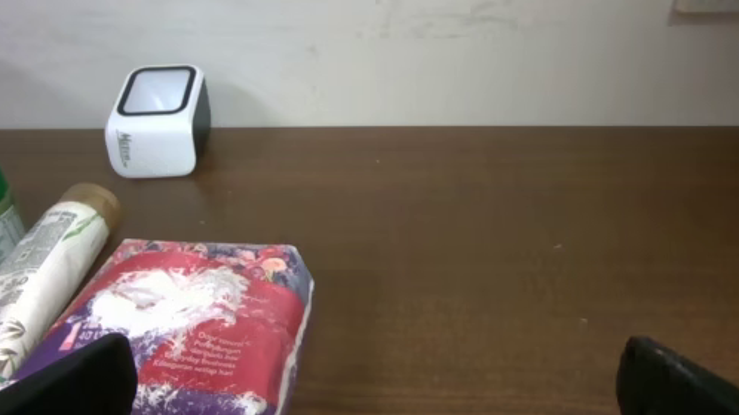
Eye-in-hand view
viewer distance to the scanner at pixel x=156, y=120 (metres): 0.492
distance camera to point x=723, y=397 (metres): 0.069
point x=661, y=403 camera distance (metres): 0.082
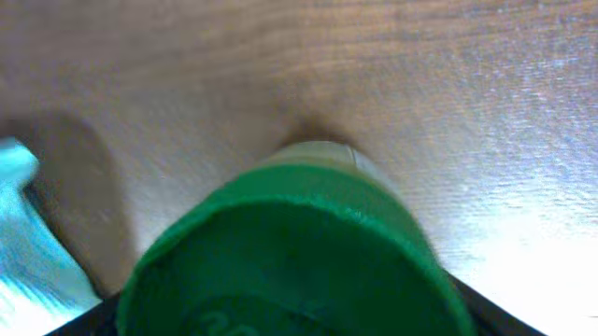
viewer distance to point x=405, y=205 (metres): 0.129
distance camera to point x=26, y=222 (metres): 0.142
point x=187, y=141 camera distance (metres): 0.139
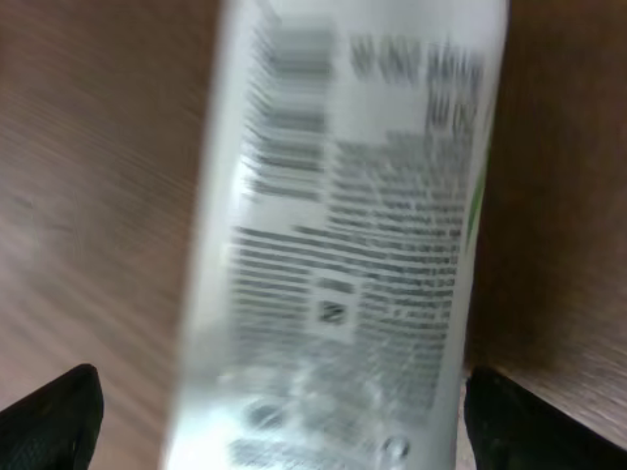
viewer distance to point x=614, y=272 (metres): 0.099
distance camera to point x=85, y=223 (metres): 0.137
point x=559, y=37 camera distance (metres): 0.097
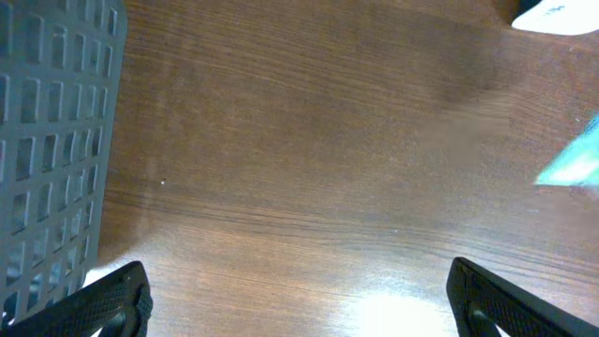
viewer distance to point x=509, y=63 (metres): 0.337
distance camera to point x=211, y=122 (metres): 0.333
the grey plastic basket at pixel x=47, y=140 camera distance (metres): 0.220
